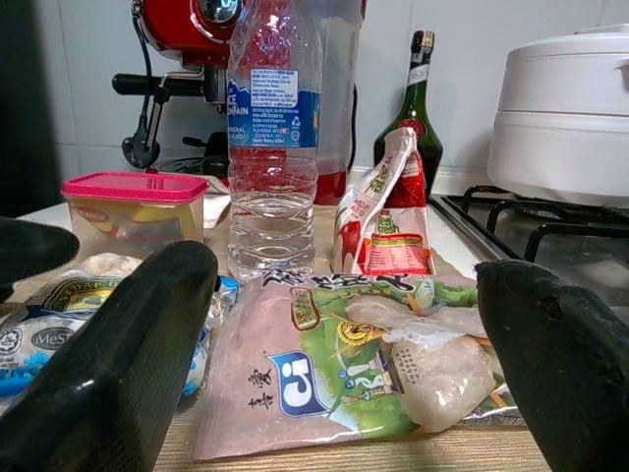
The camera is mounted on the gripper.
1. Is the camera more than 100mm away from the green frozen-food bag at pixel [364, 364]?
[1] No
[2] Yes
[2] Yes
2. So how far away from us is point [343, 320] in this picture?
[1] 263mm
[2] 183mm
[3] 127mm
[2] 183mm
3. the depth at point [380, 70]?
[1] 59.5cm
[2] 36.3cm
[1] 59.5cm
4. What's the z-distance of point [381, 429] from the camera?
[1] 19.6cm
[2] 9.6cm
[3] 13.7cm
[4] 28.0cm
[3] 13.7cm
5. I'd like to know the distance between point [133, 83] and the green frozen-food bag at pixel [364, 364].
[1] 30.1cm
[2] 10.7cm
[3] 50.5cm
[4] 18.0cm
[3] 50.5cm
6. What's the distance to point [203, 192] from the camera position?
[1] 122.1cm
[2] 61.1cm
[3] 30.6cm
[3] 30.6cm
